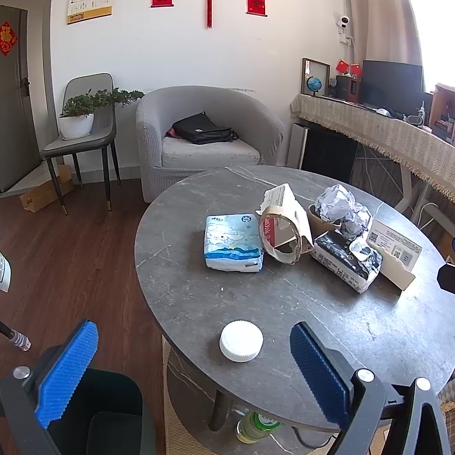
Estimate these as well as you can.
### Which would less easily pass through a narrow gap, the white cap @ <241, 338> or the tissue pack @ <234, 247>?
The tissue pack

### Would the tissue pack overhang the gripper more than the white cap @ <241, 338> does?
Yes

### Sweeping a ruler's edge top-to-bottom across the picture, which object does it meet first, the tissue pack or the white cap @ <241, 338>?
The tissue pack

